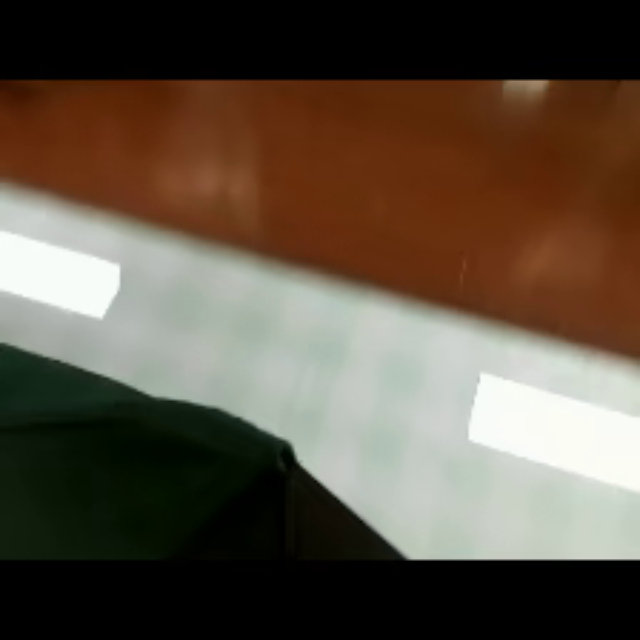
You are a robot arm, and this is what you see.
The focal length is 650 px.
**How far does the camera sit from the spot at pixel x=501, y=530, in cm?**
about 57.1 centimeters

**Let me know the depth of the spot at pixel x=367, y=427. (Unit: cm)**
about 61.7 centimeters

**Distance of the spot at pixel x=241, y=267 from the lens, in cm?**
about 71.3 centimeters

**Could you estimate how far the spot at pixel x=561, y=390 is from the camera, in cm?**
about 64.0 centimeters

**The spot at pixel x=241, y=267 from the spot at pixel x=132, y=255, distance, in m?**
about 0.119 meters

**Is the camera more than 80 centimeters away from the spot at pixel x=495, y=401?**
no

